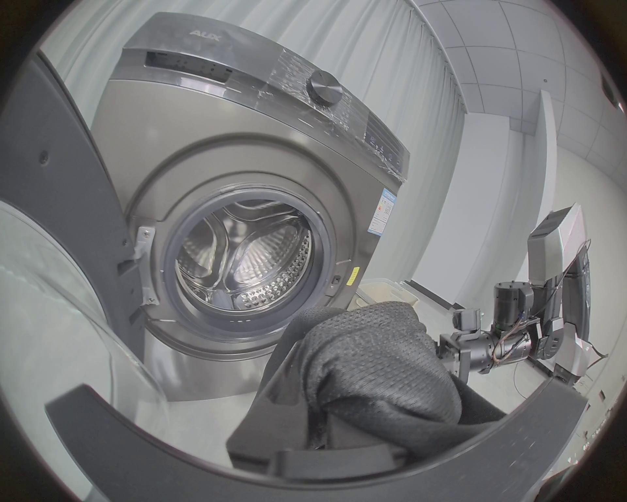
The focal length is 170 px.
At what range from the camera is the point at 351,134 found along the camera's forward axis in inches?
9.94

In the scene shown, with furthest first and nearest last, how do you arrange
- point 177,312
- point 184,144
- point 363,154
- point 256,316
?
point 256,316 → point 363,154 → point 177,312 → point 184,144

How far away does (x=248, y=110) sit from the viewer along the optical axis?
0.564 feet

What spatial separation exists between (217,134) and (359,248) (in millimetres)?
360

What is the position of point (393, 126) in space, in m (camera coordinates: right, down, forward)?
(0.579, -0.893, 0.987)

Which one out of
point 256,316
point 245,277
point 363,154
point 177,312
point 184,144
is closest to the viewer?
point 184,144

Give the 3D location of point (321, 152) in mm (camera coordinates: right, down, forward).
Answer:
(14, -158, 251)

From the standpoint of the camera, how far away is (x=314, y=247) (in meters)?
0.37

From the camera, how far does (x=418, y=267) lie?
2.25 meters

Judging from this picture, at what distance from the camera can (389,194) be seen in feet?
1.25

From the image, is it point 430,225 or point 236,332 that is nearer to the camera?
point 236,332

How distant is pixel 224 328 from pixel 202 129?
0.35 metres

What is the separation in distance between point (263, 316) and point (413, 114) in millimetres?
1723

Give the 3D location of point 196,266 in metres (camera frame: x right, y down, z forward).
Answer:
(-0.379, 0.053, 0.482)

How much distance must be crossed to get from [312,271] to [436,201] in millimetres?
2211

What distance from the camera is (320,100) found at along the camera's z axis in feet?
0.64

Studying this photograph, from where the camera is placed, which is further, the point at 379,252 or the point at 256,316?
the point at 379,252

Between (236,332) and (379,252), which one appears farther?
(379,252)

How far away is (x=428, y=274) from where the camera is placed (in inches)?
83.55

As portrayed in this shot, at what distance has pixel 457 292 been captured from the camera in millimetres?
1799

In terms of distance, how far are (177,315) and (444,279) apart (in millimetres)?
2677

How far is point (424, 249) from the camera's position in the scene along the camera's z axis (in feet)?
7.07

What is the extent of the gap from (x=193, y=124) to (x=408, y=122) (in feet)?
5.06
